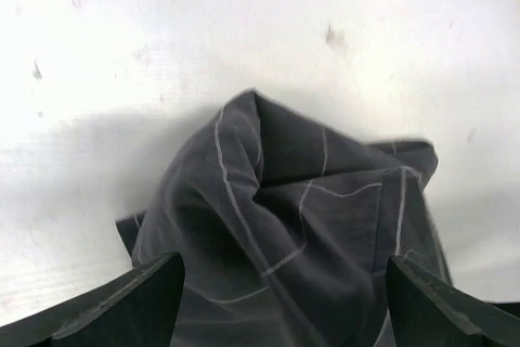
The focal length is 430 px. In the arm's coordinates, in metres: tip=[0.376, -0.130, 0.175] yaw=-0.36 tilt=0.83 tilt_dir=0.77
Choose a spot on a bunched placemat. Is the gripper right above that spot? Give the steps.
Bunched placemat: pixel (284, 261)
Spot straight below the gripper: (248, 239)
Error right in the picture ≈ 0.017 m
Error up in the picture ≈ -0.011 m
Picture right, in the arm's axes = (cos(yaw), sin(yaw)) = (cos(-0.36), sin(-0.36)) = (0.936, -0.352)
Picture up, in the arm's axes = (-sin(yaw), cos(yaw)) = (0.352, 0.936)
Move = error right × picture right + error up × picture up = 0.017 × (0.936, -0.352) + (-0.011) × (0.352, 0.936) = (0.012, -0.016) m
Target = tip + move = (0.376, -0.130) + (0.012, -0.016) = (0.388, -0.146) m
Distance to move = √(0.012² + (-0.016)²) = 0.02000 m
Lined up (within 0.02 m)? 0.02000 ≥ 0.02, so no
